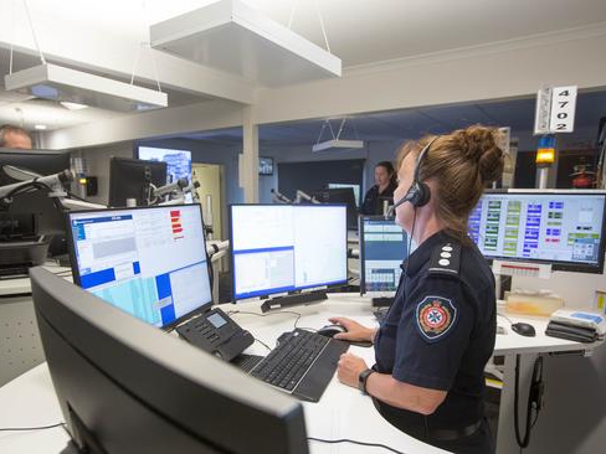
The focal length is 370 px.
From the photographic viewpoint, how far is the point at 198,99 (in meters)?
4.66

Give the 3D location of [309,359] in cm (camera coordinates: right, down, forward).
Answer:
(2, 41, 114)

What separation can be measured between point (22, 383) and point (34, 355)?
754mm

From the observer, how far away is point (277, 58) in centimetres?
153

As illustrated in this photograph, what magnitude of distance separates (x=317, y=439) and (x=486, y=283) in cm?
55

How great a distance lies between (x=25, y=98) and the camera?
4.35m

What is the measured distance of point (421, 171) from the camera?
3.43 feet

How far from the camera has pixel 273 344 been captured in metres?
1.29

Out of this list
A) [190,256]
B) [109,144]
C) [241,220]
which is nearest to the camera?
[190,256]

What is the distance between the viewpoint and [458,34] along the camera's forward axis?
3.03 meters

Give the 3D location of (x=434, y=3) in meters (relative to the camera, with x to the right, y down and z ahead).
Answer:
(0.88, -1.51, 2.56)

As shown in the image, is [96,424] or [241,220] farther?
[241,220]

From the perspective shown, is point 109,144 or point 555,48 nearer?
point 555,48

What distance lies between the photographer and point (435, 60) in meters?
3.44

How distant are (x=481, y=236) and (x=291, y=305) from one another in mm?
969

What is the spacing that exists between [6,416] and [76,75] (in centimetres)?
162

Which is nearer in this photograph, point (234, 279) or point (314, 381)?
point (314, 381)

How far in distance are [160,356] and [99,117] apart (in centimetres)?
635

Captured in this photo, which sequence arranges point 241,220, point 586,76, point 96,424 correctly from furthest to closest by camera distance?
point 586,76, point 241,220, point 96,424

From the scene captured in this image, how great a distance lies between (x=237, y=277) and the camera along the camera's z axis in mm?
1425

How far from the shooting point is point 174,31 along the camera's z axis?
129 centimetres

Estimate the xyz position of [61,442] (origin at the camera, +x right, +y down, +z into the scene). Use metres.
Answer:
(-0.50, 0.45, 0.73)

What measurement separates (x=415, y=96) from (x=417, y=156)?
2.76 meters
